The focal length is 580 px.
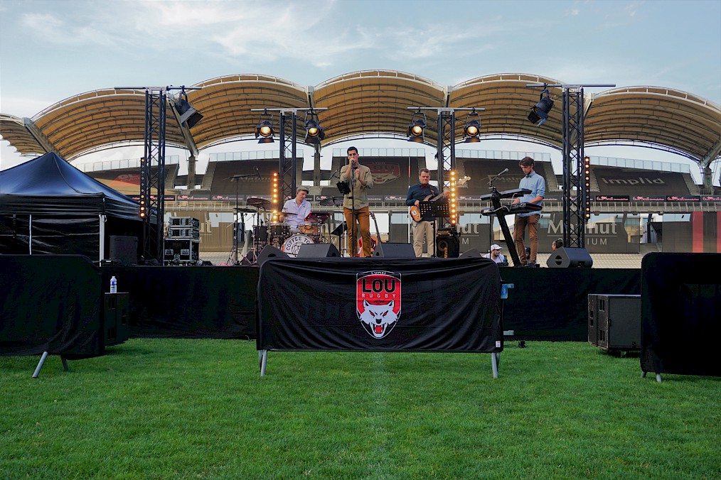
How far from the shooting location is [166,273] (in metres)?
8.47

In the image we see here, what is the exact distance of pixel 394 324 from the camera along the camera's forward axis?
17.8ft

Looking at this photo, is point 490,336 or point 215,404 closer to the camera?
point 215,404

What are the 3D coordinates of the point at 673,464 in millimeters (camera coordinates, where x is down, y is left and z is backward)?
(1104, -1538, -2877)

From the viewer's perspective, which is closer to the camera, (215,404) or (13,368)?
(215,404)

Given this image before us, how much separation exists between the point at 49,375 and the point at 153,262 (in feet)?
30.3

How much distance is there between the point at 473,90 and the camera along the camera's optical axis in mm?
29125

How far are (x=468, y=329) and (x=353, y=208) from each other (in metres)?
4.34

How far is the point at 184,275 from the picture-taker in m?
8.40

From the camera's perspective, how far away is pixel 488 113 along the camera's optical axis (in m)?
32.6

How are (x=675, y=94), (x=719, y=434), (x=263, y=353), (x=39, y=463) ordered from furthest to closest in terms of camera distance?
1. (x=675, y=94)
2. (x=263, y=353)
3. (x=719, y=434)
4. (x=39, y=463)

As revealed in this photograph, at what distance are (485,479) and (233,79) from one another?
28.4 meters

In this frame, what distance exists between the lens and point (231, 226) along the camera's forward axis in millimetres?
30734

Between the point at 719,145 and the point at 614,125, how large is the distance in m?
6.92

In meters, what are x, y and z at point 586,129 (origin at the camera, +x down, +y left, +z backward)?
(-6.62, -13.56, -35.00)

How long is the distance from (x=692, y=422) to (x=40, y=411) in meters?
4.24

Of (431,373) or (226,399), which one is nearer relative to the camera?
(226,399)

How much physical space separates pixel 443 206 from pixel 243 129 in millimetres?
26939

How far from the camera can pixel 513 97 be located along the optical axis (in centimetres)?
3044

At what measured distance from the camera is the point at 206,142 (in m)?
37.1

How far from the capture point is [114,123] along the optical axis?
34031 millimetres

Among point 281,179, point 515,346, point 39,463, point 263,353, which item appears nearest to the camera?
point 39,463

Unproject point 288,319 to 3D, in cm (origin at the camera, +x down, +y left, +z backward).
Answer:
(76, 68, -553)
